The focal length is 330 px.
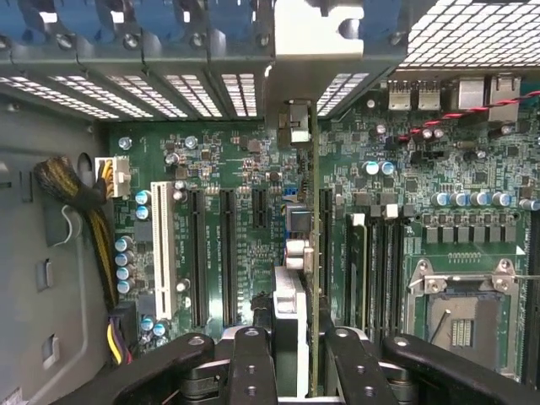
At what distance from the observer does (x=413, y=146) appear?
0.701 ft

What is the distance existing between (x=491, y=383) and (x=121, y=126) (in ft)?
0.718

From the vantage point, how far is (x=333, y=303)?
0.220 meters

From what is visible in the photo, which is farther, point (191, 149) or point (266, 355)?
point (191, 149)

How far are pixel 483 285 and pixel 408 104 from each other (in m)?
0.132

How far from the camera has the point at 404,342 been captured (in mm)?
102

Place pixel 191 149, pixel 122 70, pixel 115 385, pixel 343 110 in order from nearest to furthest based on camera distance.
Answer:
pixel 115 385, pixel 122 70, pixel 343 110, pixel 191 149

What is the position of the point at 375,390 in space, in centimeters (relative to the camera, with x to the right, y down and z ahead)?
(2.4, 4.2, 7.5)

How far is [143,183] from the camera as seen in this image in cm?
21.4

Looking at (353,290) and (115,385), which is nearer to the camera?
(115,385)

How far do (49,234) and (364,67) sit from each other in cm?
16.1

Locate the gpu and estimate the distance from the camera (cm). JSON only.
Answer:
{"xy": [312, 254], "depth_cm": 12.4}

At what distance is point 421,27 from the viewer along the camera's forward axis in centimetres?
12.6

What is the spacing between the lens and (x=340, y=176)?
215 mm

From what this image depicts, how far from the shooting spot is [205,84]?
13.0cm

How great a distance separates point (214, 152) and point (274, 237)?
67 mm

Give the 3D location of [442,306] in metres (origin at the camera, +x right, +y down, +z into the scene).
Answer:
(0.116, 0.067, 0.221)

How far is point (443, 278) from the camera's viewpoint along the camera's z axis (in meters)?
0.217
